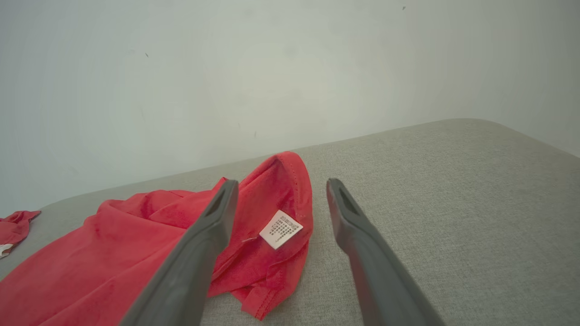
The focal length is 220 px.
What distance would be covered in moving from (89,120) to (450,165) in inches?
32.24

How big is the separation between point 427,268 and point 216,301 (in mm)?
175

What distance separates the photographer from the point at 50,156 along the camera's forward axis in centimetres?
62.9

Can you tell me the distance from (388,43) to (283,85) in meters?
0.243

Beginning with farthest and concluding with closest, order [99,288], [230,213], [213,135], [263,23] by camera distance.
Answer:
[213,135]
[263,23]
[99,288]
[230,213]

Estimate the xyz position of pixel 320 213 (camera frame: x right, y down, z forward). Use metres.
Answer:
(0.032, 0.036, 0.244)

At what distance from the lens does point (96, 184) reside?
2.198 ft

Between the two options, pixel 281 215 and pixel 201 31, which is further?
pixel 201 31

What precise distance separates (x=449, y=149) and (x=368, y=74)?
27.9 cm

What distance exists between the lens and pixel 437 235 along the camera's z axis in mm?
192

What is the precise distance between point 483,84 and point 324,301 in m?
0.619

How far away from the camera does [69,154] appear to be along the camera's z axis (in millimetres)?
624

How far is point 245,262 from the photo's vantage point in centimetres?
18.2

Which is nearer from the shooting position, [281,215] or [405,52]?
[281,215]

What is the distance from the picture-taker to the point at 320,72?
1.641 ft

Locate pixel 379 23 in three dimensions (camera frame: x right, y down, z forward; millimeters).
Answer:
(181, -328, 448)

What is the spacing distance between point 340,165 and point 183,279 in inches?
11.20

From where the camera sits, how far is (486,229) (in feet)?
0.610

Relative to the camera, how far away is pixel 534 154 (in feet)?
0.861

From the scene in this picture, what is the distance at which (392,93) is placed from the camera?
51.4 centimetres

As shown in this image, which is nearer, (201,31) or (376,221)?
(376,221)

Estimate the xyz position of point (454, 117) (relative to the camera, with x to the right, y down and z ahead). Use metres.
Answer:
(0.401, -0.158, 0.533)

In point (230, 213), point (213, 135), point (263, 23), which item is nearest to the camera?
point (230, 213)
